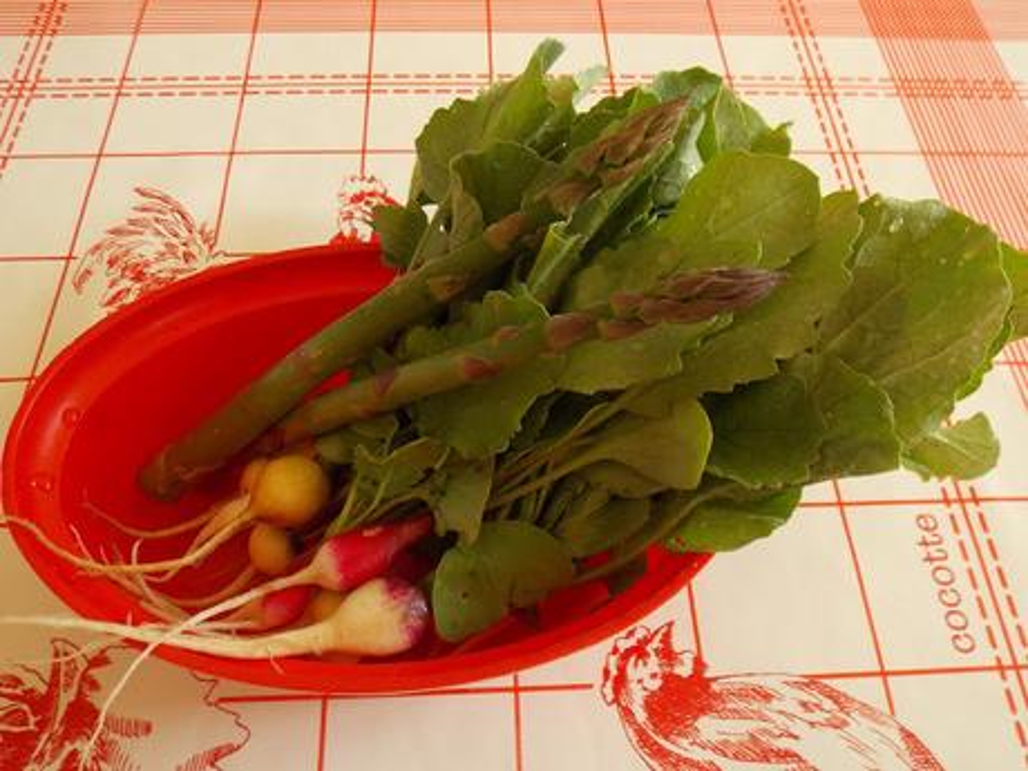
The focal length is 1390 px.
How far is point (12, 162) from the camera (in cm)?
58.8
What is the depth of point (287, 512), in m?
0.454
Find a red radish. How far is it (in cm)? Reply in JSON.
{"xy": [365, 553], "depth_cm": 43.4}
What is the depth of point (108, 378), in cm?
47.0
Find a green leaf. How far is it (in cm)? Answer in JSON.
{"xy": [919, 307], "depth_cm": 40.2}
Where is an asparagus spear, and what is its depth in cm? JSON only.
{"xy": [407, 300], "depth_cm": 43.4}
